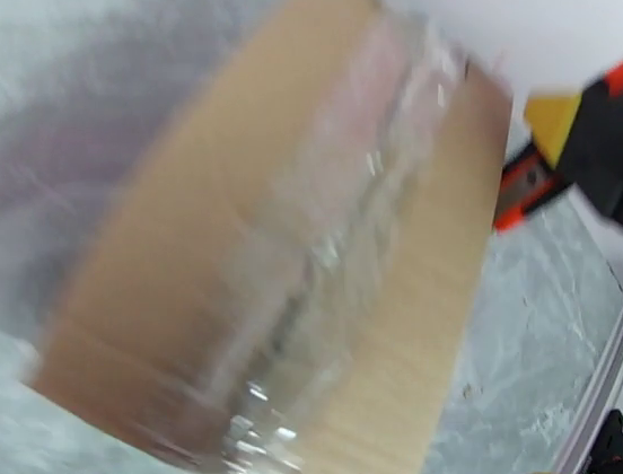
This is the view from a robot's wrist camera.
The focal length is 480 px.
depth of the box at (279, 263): 15.5 centimetres
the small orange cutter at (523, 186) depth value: 22.5 centimetres
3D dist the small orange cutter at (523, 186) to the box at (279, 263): 14.2 centimetres
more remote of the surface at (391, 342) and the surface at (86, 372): the surface at (391, 342)
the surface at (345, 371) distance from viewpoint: 15.4 centimetres
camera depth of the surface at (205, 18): 38.6 centimetres
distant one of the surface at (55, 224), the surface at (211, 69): the surface at (211, 69)
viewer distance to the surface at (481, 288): 41.0 centimetres
